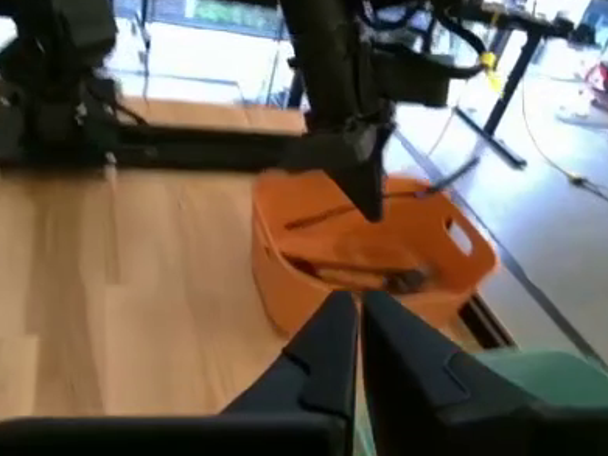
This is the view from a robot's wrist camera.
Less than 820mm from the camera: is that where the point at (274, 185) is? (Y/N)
Y
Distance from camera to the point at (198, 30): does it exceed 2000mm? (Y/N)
Y
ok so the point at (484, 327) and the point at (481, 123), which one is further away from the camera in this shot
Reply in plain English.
Looks like the point at (481, 123).
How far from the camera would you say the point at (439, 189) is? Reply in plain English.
It's roughly 515mm from the lens.
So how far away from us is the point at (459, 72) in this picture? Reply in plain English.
358mm from the camera.
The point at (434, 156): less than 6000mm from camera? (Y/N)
Y
